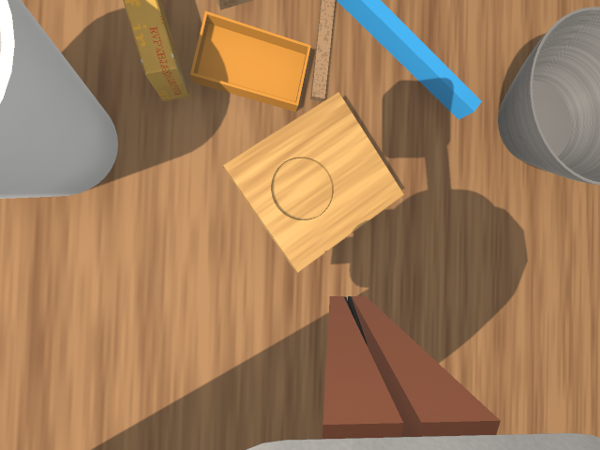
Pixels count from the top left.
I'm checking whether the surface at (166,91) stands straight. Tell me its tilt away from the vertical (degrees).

0 degrees.

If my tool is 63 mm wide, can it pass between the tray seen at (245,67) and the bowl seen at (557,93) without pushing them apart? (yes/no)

Yes.

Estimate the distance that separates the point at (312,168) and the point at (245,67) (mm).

78 mm.

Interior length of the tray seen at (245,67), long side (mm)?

62 mm.

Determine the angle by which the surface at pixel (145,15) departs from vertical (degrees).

90 degrees.

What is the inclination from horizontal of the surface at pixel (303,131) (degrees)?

0 degrees.

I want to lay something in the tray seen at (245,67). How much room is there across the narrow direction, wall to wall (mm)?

36 mm.

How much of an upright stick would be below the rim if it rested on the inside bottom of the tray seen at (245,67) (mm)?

8 mm.

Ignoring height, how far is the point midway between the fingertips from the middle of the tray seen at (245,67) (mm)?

140 mm.

